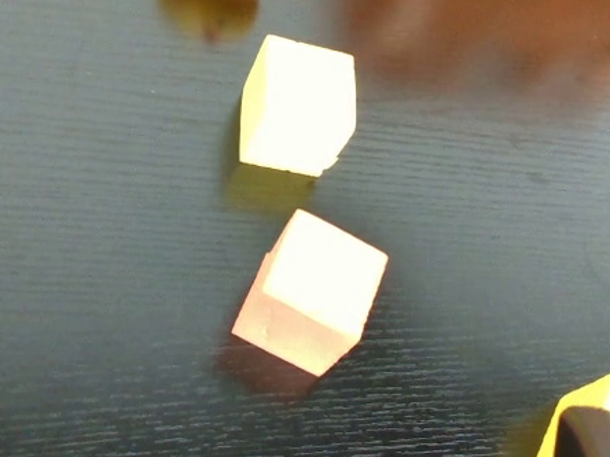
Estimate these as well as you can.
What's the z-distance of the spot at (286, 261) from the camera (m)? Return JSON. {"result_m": 0.277}
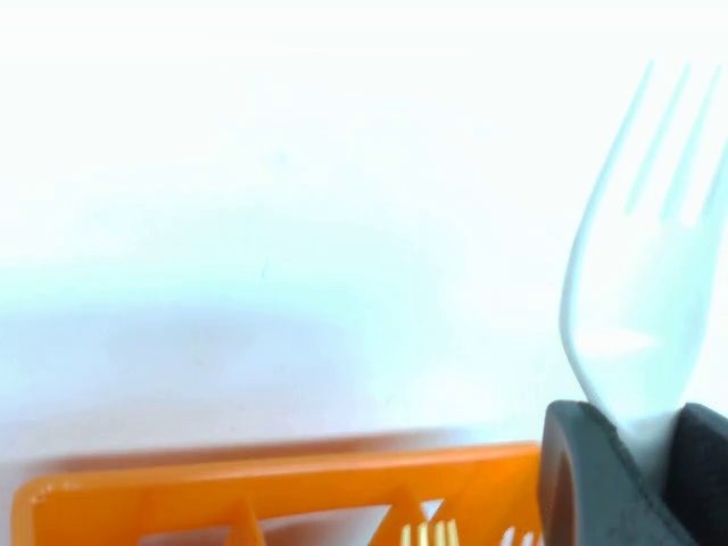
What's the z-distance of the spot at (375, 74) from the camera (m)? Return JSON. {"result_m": 0.283}
